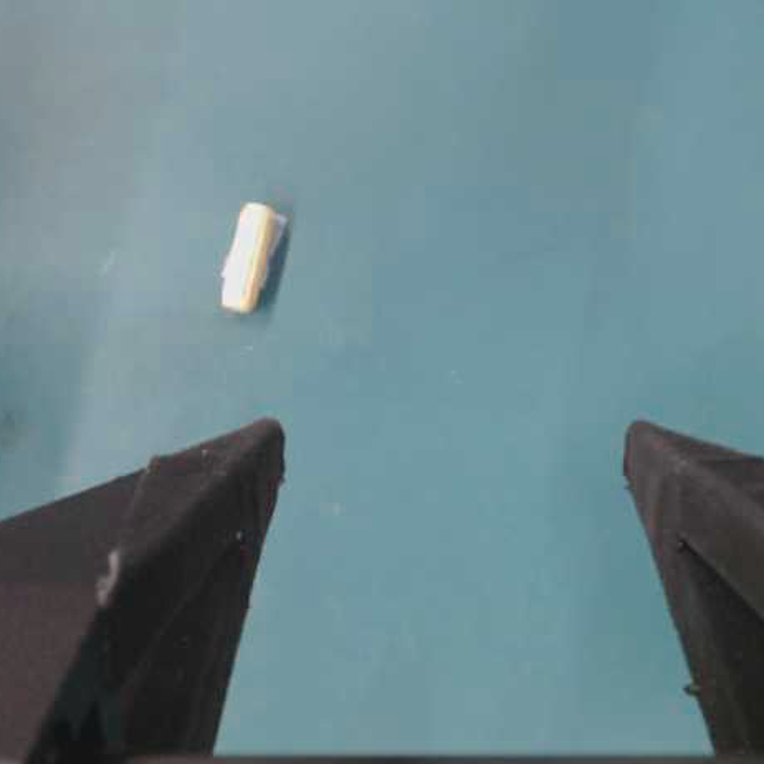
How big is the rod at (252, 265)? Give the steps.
Real size ~ 2.5 cm
Opposite edges: (241, 314), (268, 205)
Size in the image = sqrt((268 - 241)**2 + (314 - 205)**2) = 112 px
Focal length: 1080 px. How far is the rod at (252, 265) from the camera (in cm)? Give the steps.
Depth = focal length * real size / size in the image = 1080 * 2.5 / 112 = 24.1 cm
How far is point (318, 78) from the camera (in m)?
0.246
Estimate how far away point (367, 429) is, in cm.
23.9
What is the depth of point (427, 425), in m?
0.239
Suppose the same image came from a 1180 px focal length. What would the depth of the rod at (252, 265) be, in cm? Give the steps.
Depth = focal length * real size / size in the image = 1180 * 2.5 / 112 = 26.3 cm
